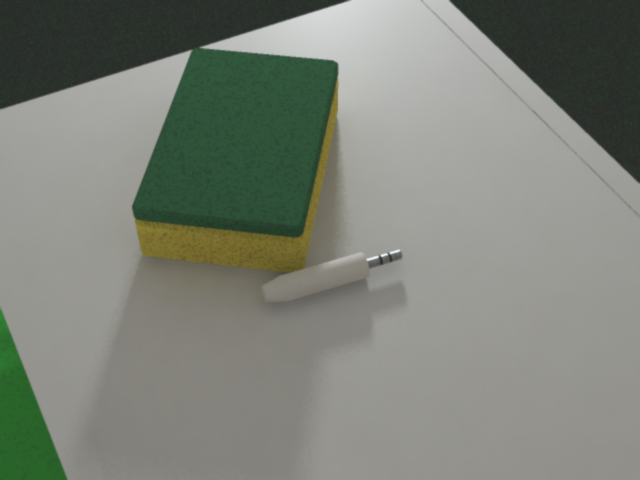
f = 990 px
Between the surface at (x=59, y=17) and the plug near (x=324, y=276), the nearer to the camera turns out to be the plug near (x=324, y=276).
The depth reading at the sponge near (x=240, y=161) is 0.354 metres.
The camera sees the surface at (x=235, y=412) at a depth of 0.315 metres.
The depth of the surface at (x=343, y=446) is 0.307 metres.
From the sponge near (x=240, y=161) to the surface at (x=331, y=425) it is 0.101 metres.
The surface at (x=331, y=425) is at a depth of 0.312 metres.
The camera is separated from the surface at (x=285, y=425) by 0.312 metres.
